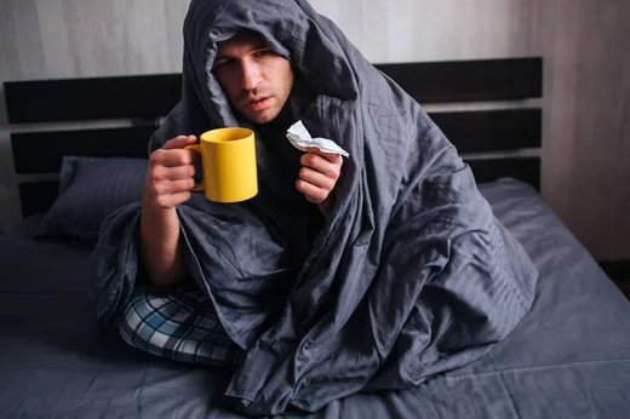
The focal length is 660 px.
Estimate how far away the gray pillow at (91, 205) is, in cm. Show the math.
Edges: (37, 236), (147, 160)
True span ≈ 40.0 cm
Span in pixels = √((147 - 37)² + (236 - 160)²) = 134 px
Distance = focal length · true span / span in pixels = 660 · 40.0 / 134 = 197.0 cm
